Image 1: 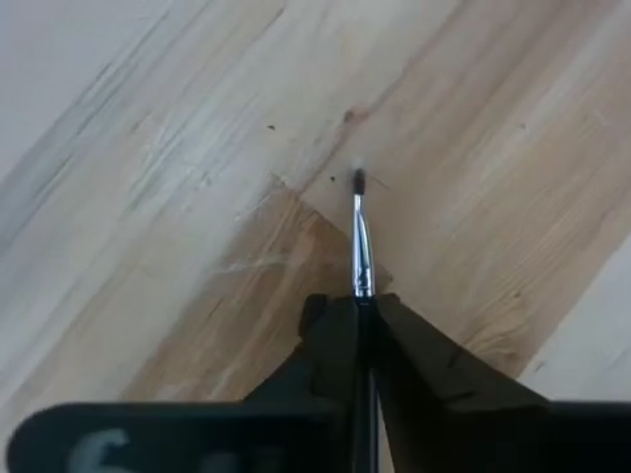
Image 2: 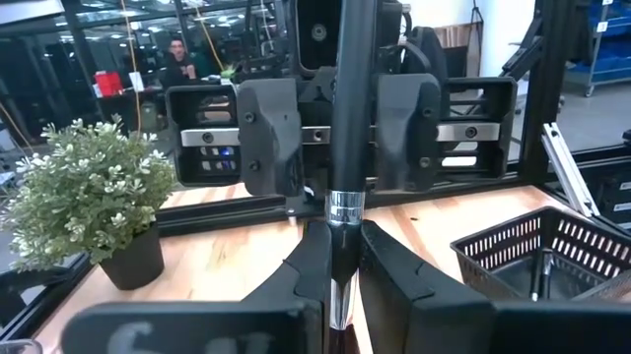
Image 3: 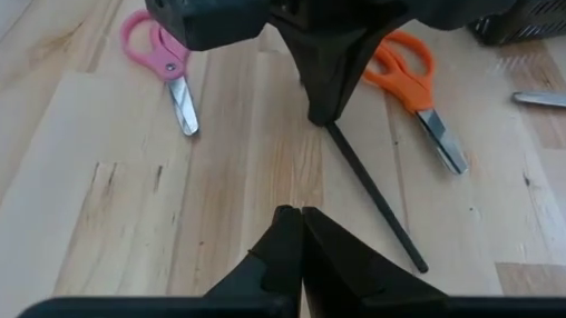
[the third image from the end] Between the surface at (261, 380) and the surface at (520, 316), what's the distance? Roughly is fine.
It comes to 58 mm.
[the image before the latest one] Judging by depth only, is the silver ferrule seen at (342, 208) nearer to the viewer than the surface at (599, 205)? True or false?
true
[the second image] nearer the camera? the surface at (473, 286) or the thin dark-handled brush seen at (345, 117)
It's the thin dark-handled brush seen at (345, 117).
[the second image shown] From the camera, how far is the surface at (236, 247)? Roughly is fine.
Roughly 483 mm.
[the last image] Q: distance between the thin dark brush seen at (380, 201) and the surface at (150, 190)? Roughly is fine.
Roughly 127 mm in a straight line.
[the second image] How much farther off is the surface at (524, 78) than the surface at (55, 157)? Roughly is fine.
by 175 mm
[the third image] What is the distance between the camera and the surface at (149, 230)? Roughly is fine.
Depth: 187 mm.
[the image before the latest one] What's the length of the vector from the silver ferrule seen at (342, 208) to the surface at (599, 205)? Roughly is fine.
About 663 mm, straight-line.
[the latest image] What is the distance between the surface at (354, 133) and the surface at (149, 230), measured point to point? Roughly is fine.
Best guess: 133 mm.
